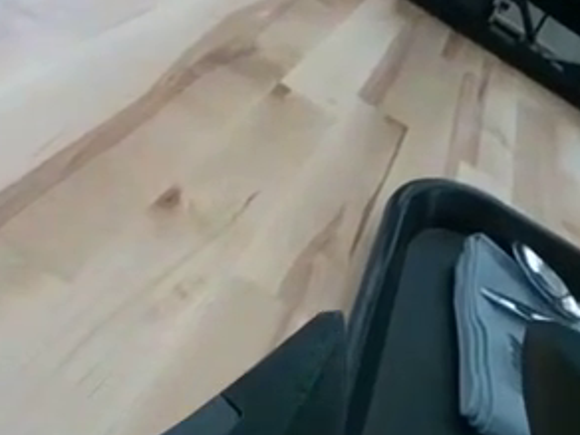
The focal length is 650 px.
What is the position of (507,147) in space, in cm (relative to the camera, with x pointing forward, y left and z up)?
(47.3, -16.5, 5.3)

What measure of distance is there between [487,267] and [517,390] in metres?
0.080

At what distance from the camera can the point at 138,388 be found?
0.219 metres

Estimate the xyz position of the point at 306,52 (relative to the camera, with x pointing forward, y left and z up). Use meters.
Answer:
(0.452, -0.013, 0.114)

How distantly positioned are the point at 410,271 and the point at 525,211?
13.9 centimetres

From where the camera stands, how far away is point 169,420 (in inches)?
8.48

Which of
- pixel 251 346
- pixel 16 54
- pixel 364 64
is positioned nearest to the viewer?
pixel 251 346

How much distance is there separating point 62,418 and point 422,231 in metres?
0.207

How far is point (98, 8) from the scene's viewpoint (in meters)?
0.385

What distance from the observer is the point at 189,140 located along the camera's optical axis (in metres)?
0.329

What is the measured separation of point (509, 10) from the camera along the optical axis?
0.616 meters

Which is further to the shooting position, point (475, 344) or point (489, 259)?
point (489, 259)

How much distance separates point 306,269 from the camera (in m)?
0.292

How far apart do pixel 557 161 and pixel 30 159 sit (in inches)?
15.10

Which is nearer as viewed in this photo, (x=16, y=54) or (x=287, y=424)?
(x=287, y=424)

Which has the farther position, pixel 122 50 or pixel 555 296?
pixel 122 50

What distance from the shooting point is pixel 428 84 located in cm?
49.7

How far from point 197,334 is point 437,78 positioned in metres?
0.348

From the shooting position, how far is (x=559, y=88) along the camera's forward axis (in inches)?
23.25

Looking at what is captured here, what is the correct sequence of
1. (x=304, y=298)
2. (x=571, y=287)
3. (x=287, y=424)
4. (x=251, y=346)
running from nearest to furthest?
(x=287, y=424)
(x=251, y=346)
(x=304, y=298)
(x=571, y=287)

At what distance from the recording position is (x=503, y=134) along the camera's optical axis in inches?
19.19

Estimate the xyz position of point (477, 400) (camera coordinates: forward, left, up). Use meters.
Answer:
(0.261, -0.079, -0.077)

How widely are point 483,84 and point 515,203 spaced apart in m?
0.168
